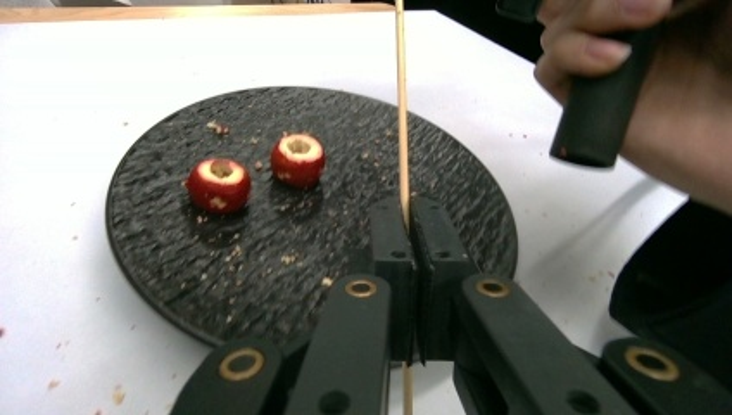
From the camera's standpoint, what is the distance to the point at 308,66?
13.97 inches

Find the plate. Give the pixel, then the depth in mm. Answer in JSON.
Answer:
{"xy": [175, 251], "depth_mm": 159}

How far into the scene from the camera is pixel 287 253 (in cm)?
17.9

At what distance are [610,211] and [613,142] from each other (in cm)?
16.7

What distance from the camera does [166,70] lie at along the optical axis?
29.9 centimetres

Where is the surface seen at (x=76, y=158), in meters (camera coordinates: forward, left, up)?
(0.211, 0.164, 0.028)

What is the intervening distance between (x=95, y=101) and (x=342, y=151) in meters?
0.17

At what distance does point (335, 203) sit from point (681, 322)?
163mm

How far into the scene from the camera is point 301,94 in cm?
27.1

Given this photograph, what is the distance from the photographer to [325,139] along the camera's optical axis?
25.3cm

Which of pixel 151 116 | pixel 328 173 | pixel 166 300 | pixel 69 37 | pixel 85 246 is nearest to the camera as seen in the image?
pixel 166 300

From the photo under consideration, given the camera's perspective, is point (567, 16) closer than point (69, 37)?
Yes

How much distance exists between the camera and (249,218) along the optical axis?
0.623ft

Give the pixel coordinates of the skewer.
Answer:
(401, 95)

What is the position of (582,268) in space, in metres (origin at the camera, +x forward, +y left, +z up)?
(0.227, -0.132, -0.037)

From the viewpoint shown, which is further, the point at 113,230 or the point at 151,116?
the point at 151,116

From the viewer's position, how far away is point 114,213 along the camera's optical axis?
16.0 cm

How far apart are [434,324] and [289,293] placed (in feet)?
0.32

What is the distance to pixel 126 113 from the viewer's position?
0.817 feet
